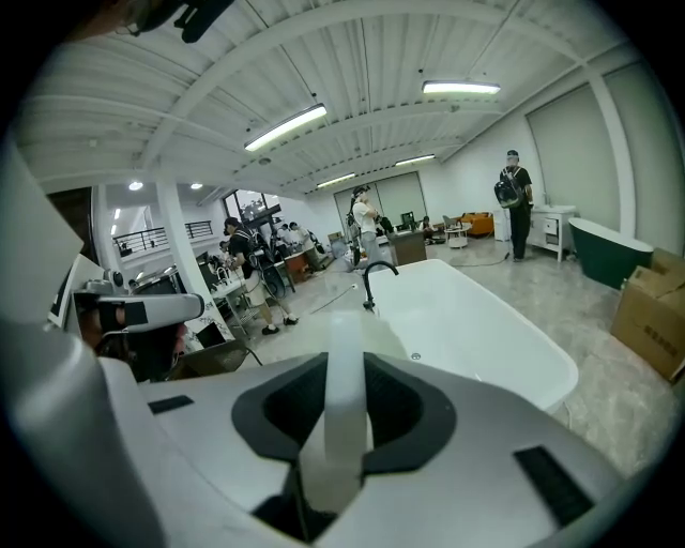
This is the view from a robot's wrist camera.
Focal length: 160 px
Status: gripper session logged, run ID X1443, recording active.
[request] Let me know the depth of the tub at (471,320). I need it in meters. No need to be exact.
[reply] 0.9 m.
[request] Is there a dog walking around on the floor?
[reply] No, none is visible.
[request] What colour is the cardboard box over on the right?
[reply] The cardboard box is brown.
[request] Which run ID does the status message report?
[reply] The status message reports run ID X1443.
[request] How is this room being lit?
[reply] It is lit by bright white light fixtures on the ceiling.
